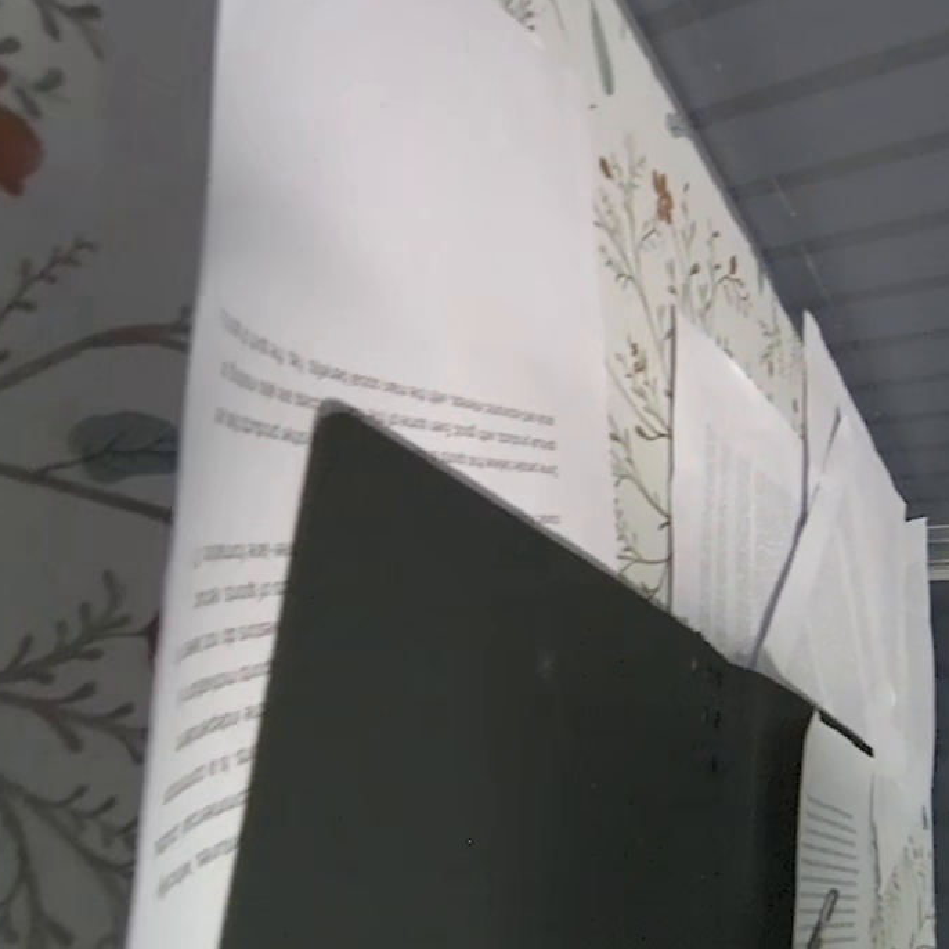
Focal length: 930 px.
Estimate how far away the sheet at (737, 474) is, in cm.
36.6
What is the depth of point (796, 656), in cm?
45.4
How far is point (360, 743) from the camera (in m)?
0.180
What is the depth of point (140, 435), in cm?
14.4
